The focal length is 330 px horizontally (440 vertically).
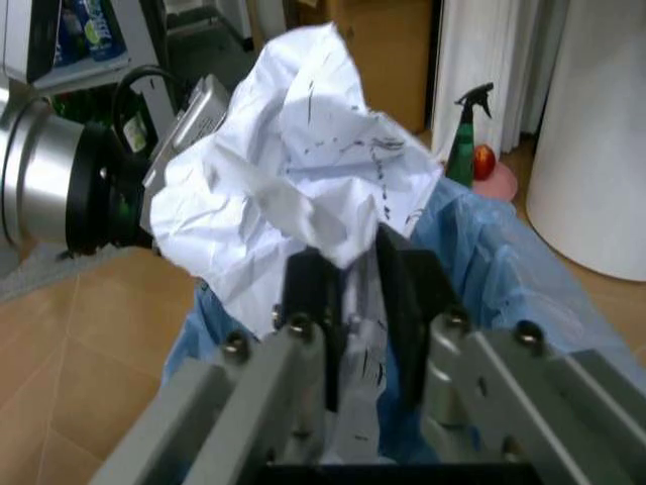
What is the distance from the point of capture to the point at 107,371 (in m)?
0.67

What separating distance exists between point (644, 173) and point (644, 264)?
6.35 inches

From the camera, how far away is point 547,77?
97.3cm

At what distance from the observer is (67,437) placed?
59.2 cm

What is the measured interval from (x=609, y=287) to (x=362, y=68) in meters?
0.72

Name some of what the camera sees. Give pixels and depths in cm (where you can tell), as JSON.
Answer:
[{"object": "paper", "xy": [293, 153], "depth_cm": 13.5}, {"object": "blue bag", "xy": [495, 253]}]

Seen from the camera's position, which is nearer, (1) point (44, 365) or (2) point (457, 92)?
(1) point (44, 365)

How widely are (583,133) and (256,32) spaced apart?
1.60m

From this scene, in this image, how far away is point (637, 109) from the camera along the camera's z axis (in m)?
0.55

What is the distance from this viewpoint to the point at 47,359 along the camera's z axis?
0.71 m

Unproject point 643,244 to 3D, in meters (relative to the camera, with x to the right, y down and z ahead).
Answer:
(0.625, -0.002, 0.625)

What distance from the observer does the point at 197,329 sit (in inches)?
8.65

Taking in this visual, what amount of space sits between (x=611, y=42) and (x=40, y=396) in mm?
1174

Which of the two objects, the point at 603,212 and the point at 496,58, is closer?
the point at 603,212

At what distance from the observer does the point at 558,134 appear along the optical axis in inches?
26.92

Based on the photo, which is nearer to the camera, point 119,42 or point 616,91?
point 616,91

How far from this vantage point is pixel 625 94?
0.55 meters

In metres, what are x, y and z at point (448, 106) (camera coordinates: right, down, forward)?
(0.369, -0.299, 0.935)
